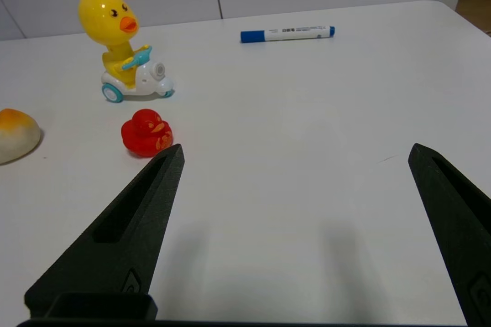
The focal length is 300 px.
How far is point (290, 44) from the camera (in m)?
0.443
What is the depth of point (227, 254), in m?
0.205
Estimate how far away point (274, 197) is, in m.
0.238
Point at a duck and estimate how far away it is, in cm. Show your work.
Location: (146, 132)
Opposite edges: (131, 151), (162, 120)
Size in pixels = sqrt((162 - 131)^2 + (151 - 120)^2) = 44 px
Actual size: about 4.2 cm
Depth = focal length * actual size / size in pixels = 300 * 4.2 / 44 = 28.6 cm
